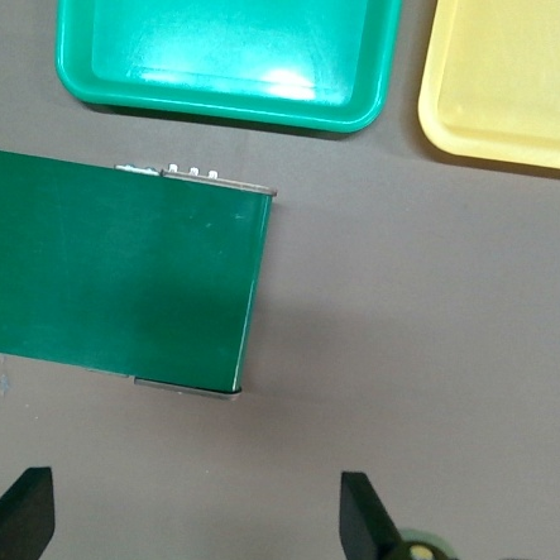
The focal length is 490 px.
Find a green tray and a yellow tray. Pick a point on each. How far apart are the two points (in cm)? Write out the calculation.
Green tray: pixel (228, 57), depth: about 38.6 cm
Yellow tray: pixel (534, 77), depth: about 37.7 cm
Offset across the image: about 23.9 cm
Depth offset = 38.6 - 37.7 = 0.9 cm
Total distance = sqrt(offset across the image^2 + depth offset^2) = sqrt(23.9^2 + 0.9^2) = 23.9 cm
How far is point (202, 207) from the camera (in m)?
0.343
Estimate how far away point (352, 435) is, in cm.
44.8
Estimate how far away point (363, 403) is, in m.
0.441
